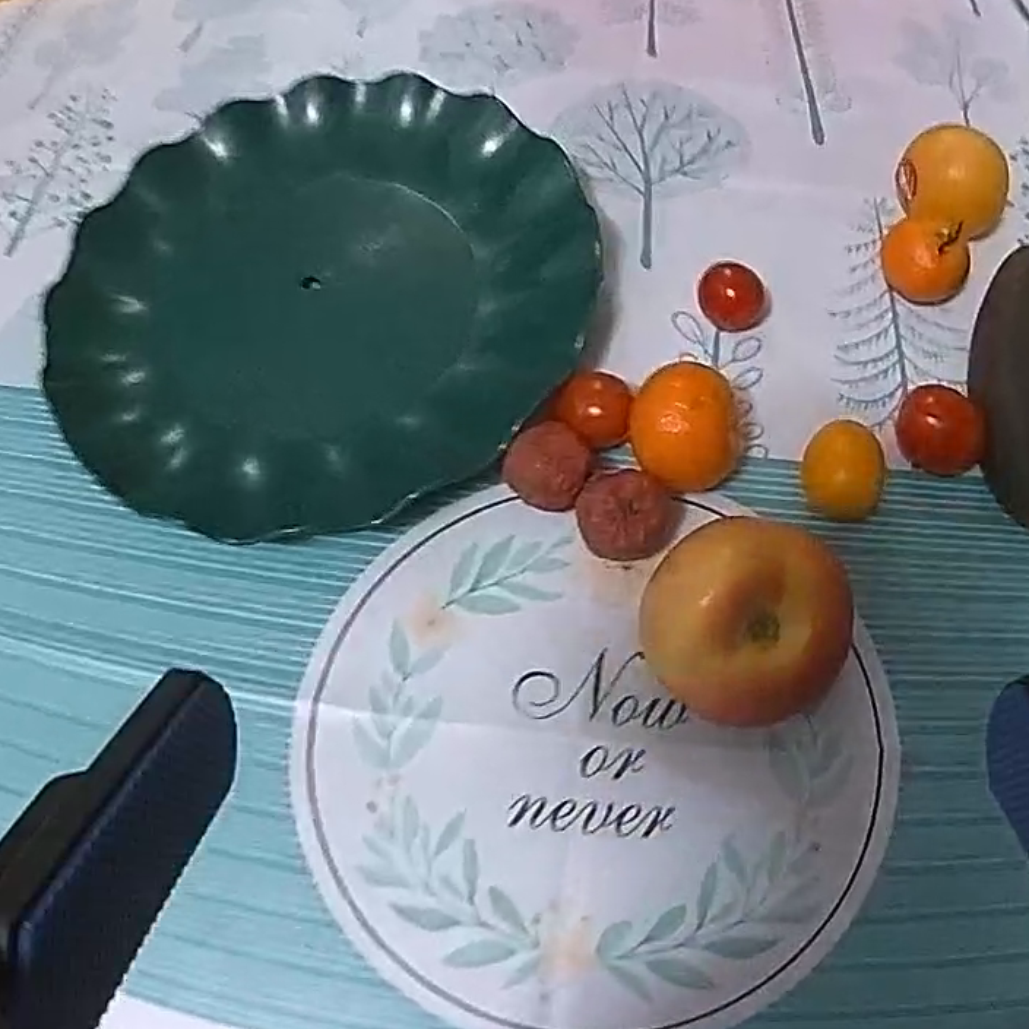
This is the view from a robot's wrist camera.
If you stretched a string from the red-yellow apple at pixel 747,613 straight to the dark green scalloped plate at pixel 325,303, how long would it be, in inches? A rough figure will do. 9 inches
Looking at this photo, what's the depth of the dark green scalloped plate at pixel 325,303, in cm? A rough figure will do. 36 centimeters
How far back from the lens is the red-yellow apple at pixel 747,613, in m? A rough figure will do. 0.26 meters
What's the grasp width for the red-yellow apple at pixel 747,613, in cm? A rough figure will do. 6 centimeters
